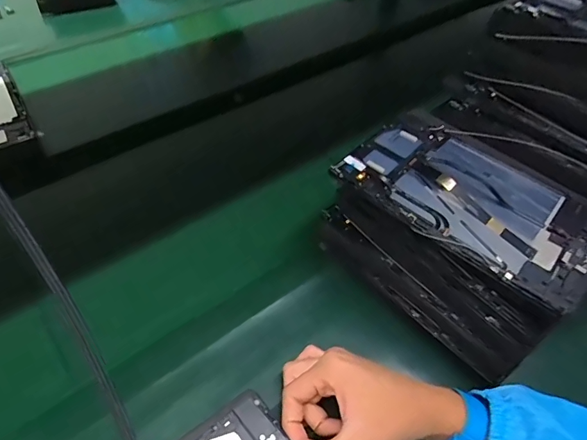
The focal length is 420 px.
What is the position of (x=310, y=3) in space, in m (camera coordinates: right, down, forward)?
(0.048, -0.619, 1.214)

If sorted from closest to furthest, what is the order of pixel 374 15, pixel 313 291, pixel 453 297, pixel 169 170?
pixel 453 297 < pixel 313 291 < pixel 169 170 < pixel 374 15

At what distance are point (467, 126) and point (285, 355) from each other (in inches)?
13.16

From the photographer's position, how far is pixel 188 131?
0.716 metres

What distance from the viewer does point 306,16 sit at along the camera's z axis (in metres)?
1.243

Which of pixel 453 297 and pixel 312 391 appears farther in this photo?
pixel 453 297

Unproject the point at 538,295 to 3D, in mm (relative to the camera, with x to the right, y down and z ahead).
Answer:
(204, 63, 365)

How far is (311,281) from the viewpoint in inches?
19.76

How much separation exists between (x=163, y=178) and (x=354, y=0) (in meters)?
0.816

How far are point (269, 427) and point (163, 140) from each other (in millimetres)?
506

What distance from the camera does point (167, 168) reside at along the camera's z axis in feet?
2.378

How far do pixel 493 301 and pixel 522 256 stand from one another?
48 mm

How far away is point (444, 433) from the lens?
0.354m

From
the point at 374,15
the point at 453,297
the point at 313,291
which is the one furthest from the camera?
the point at 374,15

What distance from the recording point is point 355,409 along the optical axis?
1.159 ft

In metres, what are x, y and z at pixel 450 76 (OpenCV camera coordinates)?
(0.185, -0.170, 0.511)

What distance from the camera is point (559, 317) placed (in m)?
0.357

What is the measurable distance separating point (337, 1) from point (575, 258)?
1048 millimetres

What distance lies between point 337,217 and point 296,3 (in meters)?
0.946

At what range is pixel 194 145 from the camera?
0.725m

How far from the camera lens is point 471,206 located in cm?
42.2

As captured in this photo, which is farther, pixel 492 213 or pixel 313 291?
pixel 313 291
